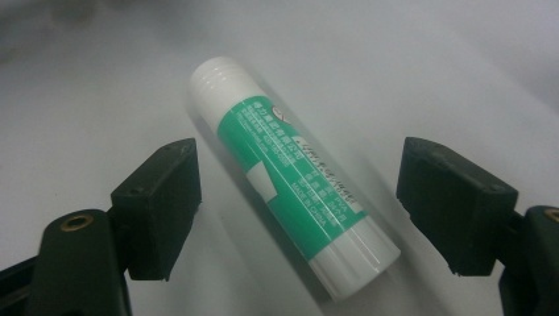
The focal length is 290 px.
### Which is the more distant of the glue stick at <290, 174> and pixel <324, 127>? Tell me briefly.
Pixel <324, 127> is further.

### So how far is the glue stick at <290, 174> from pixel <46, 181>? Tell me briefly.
About 10.4 centimetres apart.

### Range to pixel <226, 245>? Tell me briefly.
Somewhere near 10.4 centimetres.

